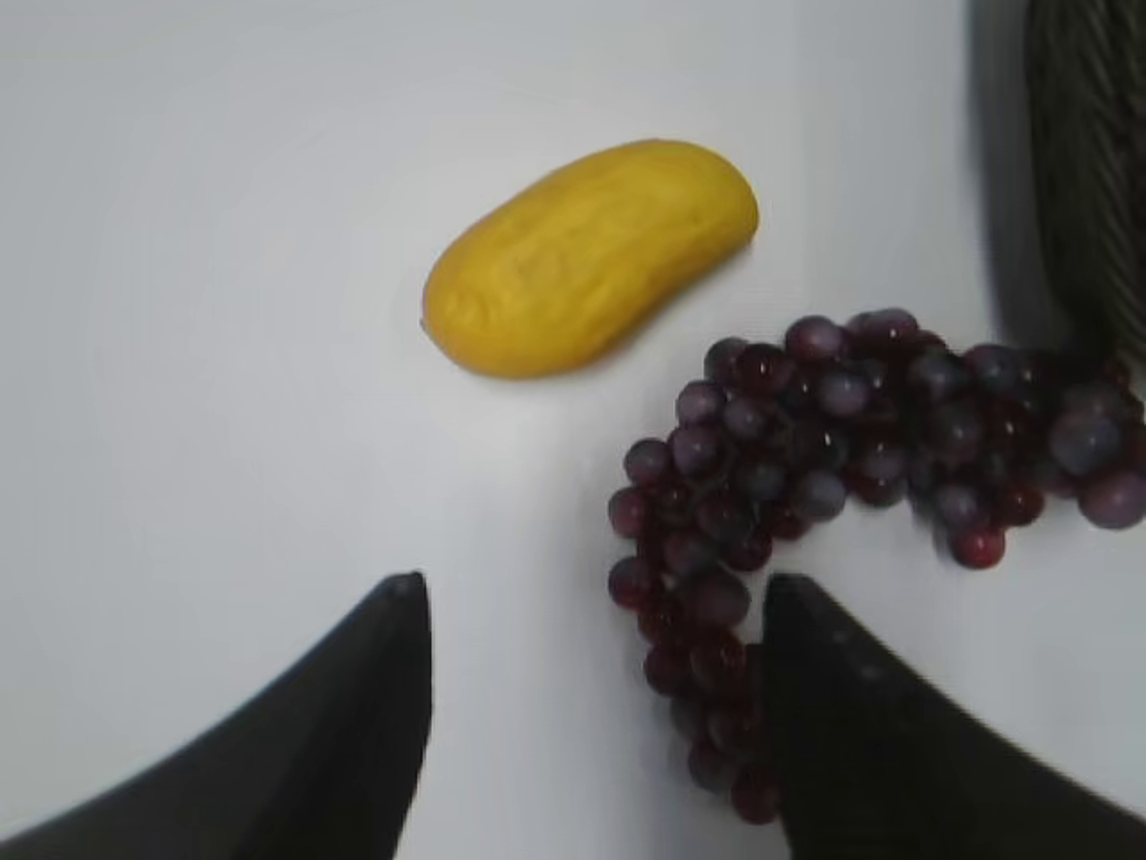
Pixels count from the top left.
Q: open gripper how much for the pale yellow squash-like fruit in mm? Digits only.
A: 61
Q: So how far away from us is the pale yellow squash-like fruit in this picture in mm? Digits only.
A: 288
Q: How far apart are the pale yellow squash-like fruit @ column 590, row 257 and the basket @ column 1086, row 163 in real space, point to point in mm? Digits only.
A: 152
Q: The pale yellow squash-like fruit — real length in mm? Digits only.
A: 115
